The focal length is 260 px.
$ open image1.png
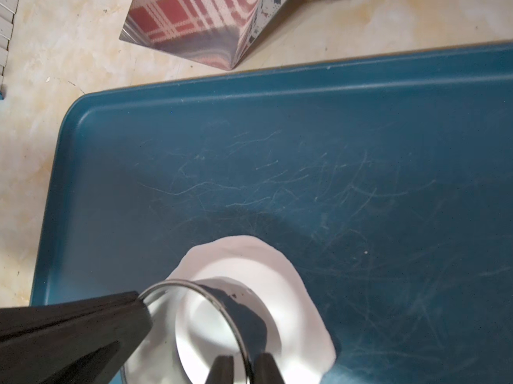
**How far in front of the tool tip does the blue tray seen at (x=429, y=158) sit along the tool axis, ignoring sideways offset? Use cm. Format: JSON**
{"estimate_cm": 6.4}

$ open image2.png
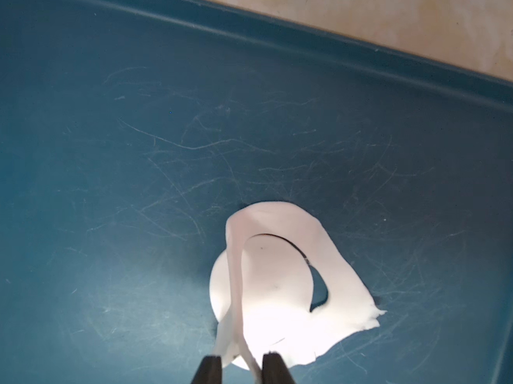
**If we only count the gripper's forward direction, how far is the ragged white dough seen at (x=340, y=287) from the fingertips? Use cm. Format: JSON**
{"estimate_cm": 6.8}

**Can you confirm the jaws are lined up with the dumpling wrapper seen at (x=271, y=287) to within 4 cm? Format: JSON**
{"estimate": true}

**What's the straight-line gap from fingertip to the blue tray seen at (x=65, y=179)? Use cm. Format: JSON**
{"estimate_cm": 14.2}

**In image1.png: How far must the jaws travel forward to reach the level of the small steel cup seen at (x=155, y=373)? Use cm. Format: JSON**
{"estimate_cm": 2.7}

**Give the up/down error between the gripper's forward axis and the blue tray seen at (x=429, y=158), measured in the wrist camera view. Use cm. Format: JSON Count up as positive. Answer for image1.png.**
{"up_cm": 5.9}

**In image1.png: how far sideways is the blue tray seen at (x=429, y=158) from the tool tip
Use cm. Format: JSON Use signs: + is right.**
{"right_cm": 9.0}

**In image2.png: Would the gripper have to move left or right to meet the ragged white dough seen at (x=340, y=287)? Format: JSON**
{"estimate": "right"}

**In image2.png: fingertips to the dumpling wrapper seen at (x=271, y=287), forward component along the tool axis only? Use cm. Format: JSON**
{"estimate_cm": 6.5}

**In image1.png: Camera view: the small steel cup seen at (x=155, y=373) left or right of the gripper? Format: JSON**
{"estimate": "left"}

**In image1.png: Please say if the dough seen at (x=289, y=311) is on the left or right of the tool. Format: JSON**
{"estimate": "right"}

